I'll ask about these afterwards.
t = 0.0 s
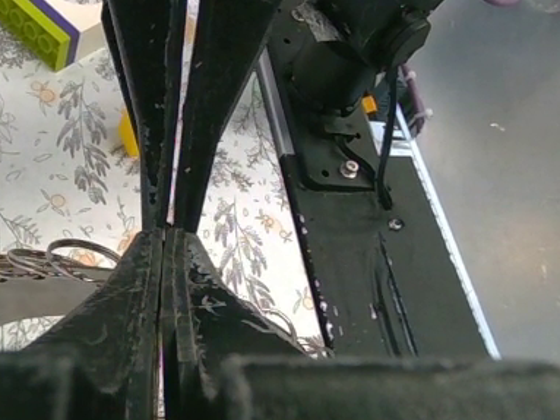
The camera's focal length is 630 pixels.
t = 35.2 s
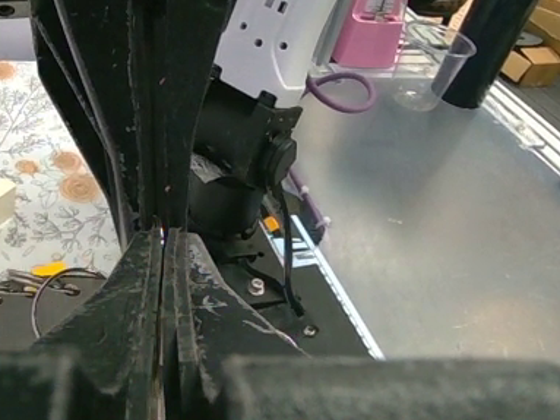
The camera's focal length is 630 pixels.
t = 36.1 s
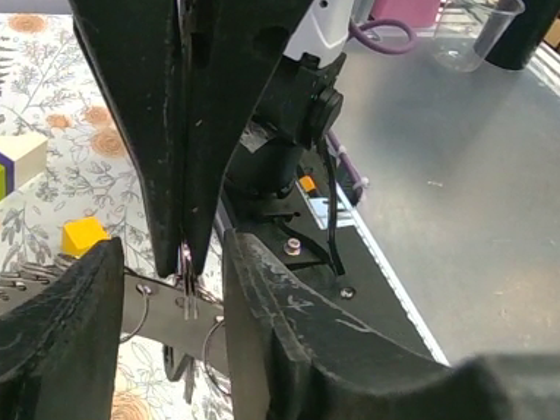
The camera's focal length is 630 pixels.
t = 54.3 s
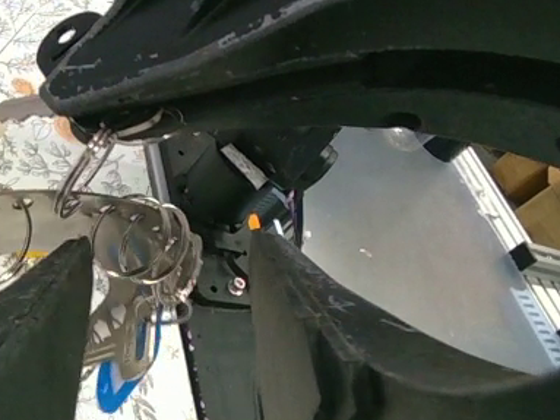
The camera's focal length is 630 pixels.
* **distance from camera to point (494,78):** 5 inches.
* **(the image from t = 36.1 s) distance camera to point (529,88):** 33 inches.
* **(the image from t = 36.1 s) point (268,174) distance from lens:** 20 inches.
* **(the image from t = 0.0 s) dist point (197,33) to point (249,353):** 3 inches.
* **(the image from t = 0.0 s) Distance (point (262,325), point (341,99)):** 17 inches.
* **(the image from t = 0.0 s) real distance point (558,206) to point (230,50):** 20 inches.
